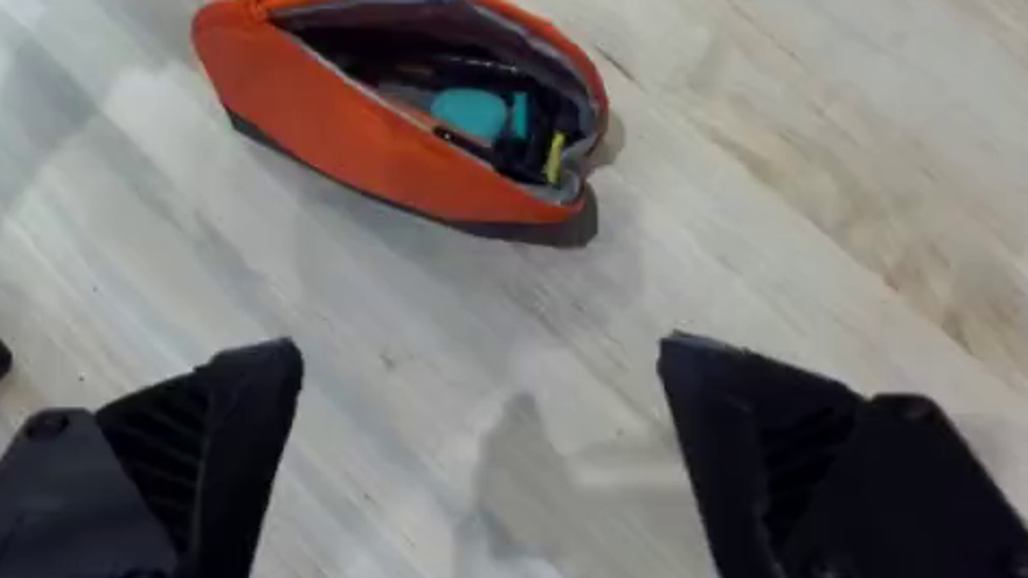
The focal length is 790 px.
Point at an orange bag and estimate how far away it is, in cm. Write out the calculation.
Location: (438, 172)
Opposite edges: (199, 12), (590, 152)
Size in pixels = sqrt((590 - 199)^2 + (152 - 12)^2) = 415 px
True size ≈ 21.5 cm
Depth = focal length * true size / size in pixels = 790 * 21.5 / 415 = 40.9 cm
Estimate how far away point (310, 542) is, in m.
0.45
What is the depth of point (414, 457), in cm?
44.3
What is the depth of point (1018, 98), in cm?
40.0
